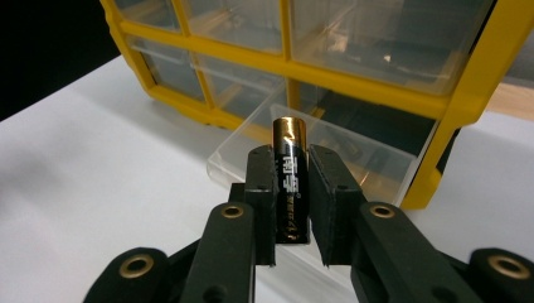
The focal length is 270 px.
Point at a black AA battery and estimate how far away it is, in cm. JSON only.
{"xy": [287, 125], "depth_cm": 9.3}
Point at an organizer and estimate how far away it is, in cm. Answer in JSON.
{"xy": [412, 57], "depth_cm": 16.4}
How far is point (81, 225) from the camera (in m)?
0.29
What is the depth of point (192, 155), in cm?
33.3
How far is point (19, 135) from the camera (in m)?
0.41
